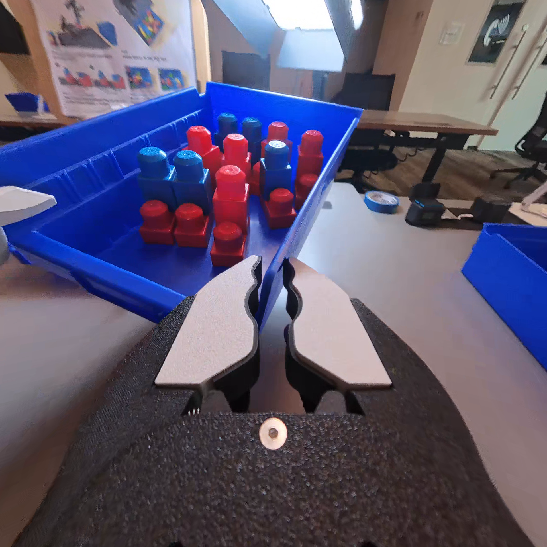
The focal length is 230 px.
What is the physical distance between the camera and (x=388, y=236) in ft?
1.772

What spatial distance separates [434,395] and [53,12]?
76.9 centimetres

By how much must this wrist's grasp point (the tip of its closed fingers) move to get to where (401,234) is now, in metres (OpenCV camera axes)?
(0.307, -0.084, 0.406)

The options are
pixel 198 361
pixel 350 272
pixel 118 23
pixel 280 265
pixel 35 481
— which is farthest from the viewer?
pixel 118 23

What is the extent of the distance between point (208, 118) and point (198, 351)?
353mm

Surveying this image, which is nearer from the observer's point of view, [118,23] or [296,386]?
[296,386]

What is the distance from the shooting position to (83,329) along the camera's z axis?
0.291 m

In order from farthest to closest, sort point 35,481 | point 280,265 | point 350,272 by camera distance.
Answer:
point 350,272
point 35,481
point 280,265

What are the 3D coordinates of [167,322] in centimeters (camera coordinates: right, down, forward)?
(-3.8, 1.8, 8.3)

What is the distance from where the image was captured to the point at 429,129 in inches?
60.70

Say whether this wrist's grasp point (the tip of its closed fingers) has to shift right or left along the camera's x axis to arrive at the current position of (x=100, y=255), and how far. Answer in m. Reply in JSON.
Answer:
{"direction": "left", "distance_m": 0.169}

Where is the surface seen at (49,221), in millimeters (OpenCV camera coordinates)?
(-180, -42, 184)

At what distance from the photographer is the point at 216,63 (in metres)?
3.781

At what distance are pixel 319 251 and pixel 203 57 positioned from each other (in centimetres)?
44.8

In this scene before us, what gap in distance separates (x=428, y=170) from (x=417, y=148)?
1.563ft

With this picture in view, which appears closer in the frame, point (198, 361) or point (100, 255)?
point (198, 361)

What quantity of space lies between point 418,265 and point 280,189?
0.351 m

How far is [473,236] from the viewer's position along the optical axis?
0.568m

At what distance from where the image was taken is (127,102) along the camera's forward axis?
0.481m

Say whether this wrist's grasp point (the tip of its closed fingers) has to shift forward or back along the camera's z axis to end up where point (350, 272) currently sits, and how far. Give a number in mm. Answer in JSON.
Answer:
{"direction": "forward", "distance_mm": 251}

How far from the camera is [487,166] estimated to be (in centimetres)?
348.2

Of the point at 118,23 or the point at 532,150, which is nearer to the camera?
the point at 118,23

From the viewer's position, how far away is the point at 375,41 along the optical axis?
13.358ft

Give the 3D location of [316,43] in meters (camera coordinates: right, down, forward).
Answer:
(0.102, -0.542, 0.541)

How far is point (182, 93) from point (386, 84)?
8.198ft

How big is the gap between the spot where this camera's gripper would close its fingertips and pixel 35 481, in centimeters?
26.4

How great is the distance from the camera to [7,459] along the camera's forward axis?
0.637 ft
